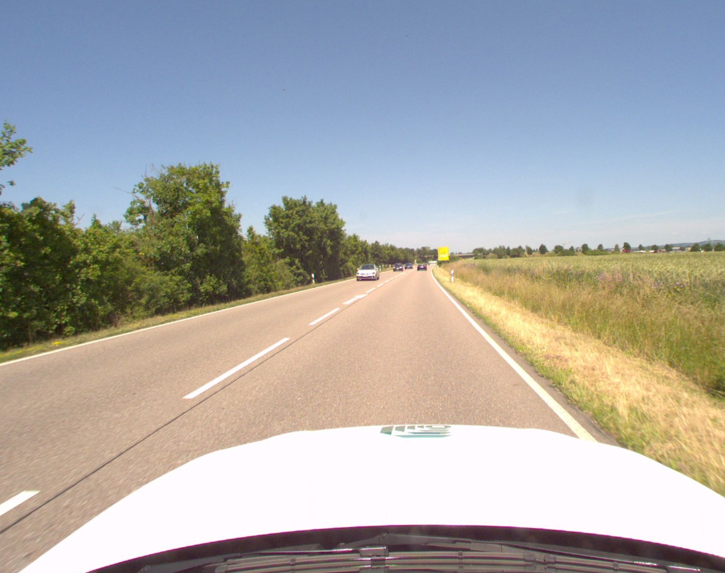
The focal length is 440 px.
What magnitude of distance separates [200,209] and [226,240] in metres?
2.66

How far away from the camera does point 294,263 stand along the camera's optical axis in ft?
109

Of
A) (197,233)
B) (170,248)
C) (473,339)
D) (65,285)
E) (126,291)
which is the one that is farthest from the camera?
(197,233)

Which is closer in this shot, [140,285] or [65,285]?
[65,285]

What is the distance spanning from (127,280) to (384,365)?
1171cm

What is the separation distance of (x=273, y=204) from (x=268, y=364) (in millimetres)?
30094

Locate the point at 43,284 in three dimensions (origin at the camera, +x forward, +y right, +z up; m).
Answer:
(11.53, -7.64, 0.11)

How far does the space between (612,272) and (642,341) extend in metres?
7.88

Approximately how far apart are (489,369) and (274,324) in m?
6.70

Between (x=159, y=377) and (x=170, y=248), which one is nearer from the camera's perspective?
(x=159, y=377)

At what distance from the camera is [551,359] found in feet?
20.7

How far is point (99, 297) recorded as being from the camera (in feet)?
44.3

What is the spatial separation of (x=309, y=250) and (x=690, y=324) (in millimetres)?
30299

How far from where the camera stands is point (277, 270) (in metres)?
30.7

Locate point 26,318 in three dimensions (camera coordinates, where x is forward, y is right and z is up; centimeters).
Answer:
(1137, -788, -69)

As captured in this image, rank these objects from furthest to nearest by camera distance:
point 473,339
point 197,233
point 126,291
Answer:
point 197,233 > point 126,291 > point 473,339

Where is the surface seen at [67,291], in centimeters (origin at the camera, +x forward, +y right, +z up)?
(1233, -760, -8)

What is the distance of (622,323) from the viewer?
8008 millimetres

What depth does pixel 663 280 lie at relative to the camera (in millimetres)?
10254

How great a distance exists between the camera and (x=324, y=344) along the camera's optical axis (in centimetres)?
841

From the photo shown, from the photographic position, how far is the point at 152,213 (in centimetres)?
1904

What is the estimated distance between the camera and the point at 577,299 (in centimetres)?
1158
